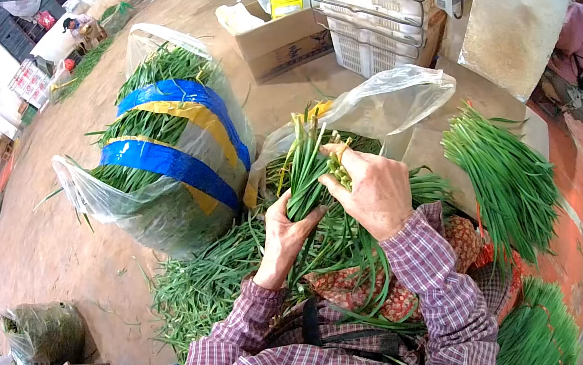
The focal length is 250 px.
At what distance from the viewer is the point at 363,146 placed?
91.5 centimetres

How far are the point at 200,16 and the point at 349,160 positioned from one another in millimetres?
2403

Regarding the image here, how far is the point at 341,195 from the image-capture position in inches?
11.02

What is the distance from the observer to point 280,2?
973 mm

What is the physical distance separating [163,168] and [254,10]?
1.045 metres

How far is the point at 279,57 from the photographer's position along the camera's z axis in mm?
1119

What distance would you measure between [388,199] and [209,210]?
1.613 ft

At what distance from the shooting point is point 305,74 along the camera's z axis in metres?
1.152

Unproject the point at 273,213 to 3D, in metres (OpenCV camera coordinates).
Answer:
(-0.026, 0.043, 0.343)

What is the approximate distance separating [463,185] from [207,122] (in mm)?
582

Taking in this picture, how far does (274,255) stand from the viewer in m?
0.328

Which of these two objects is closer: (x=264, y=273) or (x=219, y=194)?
(x=264, y=273)

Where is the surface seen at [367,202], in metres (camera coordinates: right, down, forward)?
(0.079, 0.020, 0.248)

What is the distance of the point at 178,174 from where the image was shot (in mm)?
478

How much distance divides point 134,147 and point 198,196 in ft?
0.625

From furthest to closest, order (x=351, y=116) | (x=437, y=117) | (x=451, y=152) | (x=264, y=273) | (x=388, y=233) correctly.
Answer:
(x=351, y=116) → (x=437, y=117) → (x=451, y=152) → (x=264, y=273) → (x=388, y=233)

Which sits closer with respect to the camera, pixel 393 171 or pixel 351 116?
pixel 393 171

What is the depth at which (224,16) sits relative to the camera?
91.9cm

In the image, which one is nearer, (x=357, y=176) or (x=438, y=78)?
(x=357, y=176)

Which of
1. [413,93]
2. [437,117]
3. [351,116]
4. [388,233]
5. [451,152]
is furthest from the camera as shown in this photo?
[351,116]

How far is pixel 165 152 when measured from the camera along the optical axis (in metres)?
0.464

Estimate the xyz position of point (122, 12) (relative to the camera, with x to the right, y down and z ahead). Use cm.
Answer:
(-267.4, -283.2, 257.5)

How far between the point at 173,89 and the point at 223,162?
230 millimetres
